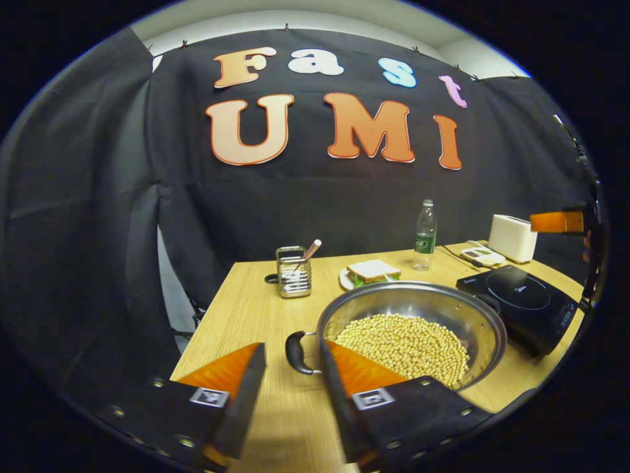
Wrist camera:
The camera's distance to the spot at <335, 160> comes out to 68.7 centimetres.
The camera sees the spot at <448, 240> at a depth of 86.4 centimetres.
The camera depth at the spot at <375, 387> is 8.2 centimetres.
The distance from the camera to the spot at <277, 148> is 64.6 centimetres.
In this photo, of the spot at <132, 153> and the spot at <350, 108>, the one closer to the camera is the spot at <132, 153>.
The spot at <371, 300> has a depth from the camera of 34.0 centimetres.
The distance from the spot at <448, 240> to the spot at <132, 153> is 135.1 centimetres.
